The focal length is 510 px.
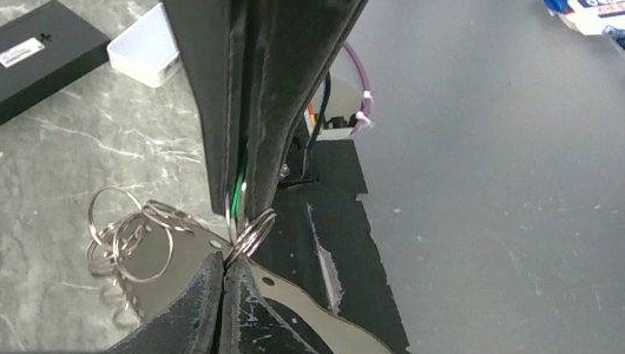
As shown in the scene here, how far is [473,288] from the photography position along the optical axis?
1.463ft

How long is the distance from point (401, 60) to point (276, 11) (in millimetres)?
537

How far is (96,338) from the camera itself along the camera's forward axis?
0.367 metres

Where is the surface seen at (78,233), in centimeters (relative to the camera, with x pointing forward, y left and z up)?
(41.6, 20.2, -4.8)

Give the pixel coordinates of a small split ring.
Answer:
(255, 235)

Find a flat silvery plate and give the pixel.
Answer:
(317, 320)

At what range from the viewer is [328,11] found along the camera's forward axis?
0.094 metres

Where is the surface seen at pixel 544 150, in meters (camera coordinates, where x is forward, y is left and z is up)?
(0.560, -0.237, 0.026)

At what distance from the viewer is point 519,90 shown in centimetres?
61.1

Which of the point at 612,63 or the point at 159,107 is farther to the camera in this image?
the point at 612,63

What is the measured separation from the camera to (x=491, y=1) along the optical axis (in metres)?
0.712

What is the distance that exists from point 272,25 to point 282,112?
0.070 ft

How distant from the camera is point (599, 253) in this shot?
0.493 m

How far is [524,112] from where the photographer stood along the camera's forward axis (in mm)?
591

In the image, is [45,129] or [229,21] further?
[45,129]

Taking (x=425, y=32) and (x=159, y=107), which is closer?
(x=159, y=107)

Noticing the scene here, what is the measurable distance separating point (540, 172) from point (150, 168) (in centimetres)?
38.6

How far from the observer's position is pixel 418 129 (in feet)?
1.799

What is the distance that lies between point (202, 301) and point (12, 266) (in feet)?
1.209
